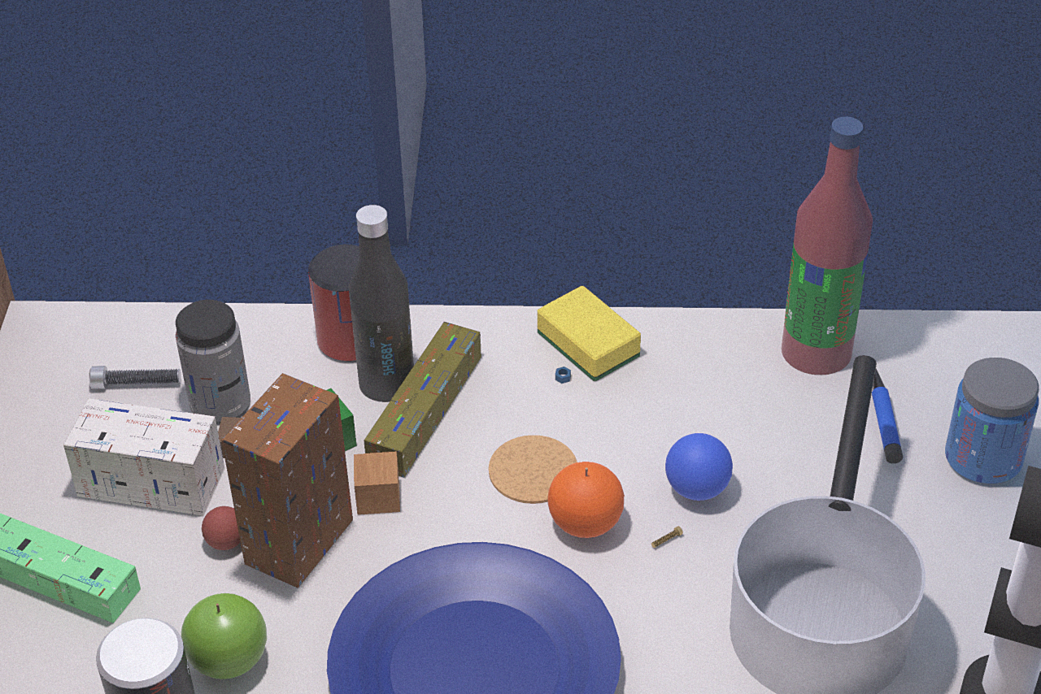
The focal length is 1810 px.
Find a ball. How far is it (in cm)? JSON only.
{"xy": [220, 528], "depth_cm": 173.3}
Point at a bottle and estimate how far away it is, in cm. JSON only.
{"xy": [379, 310], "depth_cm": 181.6}
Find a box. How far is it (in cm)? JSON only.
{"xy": [289, 479], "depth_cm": 163.3}
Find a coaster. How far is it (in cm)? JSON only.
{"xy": [528, 467], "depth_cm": 183.0}
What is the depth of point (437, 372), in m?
1.881
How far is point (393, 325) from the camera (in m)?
1.835
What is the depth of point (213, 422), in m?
1.786
